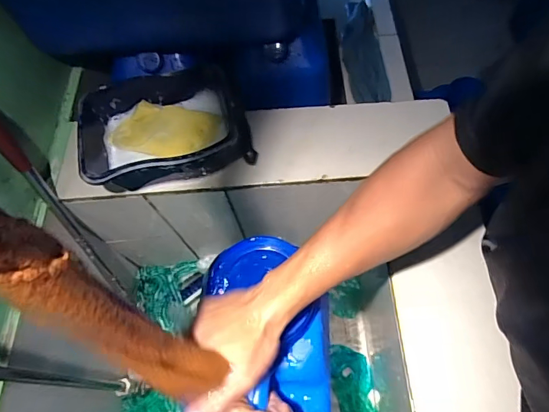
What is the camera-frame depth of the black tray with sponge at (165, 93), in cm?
59.2
